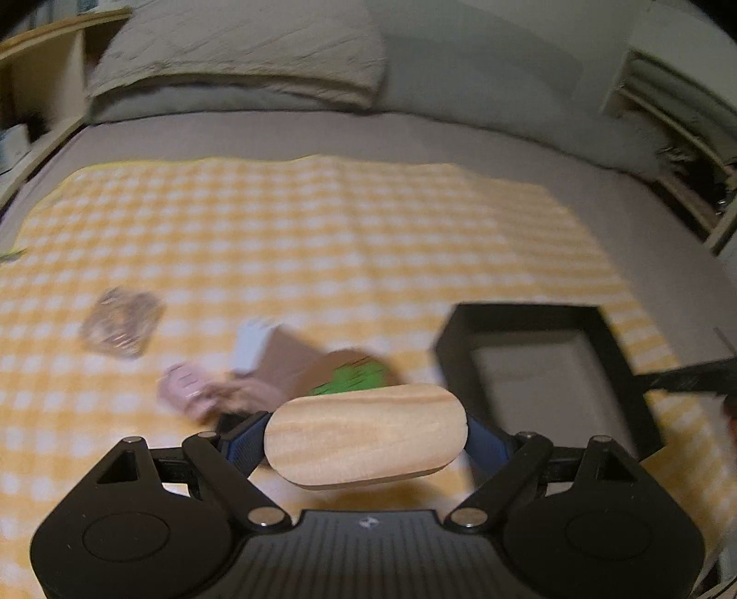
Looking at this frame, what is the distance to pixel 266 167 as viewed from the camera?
489 mm

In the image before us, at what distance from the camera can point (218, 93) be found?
0.59 m

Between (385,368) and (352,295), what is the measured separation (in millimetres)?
115

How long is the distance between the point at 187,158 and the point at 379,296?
42.7 cm

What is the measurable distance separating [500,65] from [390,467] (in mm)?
1257

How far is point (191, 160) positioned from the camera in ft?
1.55

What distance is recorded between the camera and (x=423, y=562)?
48mm

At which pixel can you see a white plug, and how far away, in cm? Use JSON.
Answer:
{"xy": [251, 346], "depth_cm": 27.6}

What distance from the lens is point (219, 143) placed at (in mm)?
524

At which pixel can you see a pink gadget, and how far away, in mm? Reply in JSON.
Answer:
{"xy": [189, 392], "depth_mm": 236}

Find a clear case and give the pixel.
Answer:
[122,327]

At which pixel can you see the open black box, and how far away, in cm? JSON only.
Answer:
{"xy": [617, 349], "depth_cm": 30.0}

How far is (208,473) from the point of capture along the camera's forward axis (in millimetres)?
74

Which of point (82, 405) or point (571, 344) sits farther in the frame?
point (571, 344)

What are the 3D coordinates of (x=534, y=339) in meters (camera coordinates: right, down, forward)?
(0.181, 0.005, 0.346)

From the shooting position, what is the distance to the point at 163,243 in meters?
0.35

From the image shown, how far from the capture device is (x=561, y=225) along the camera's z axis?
573mm

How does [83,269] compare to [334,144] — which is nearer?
[83,269]

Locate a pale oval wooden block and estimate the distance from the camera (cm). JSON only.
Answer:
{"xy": [365, 436], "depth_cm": 12.2}

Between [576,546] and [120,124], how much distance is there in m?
0.93

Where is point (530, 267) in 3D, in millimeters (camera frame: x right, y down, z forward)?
(234, -96, 454)

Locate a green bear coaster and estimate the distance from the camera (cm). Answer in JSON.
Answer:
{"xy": [354, 376], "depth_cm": 26.0}
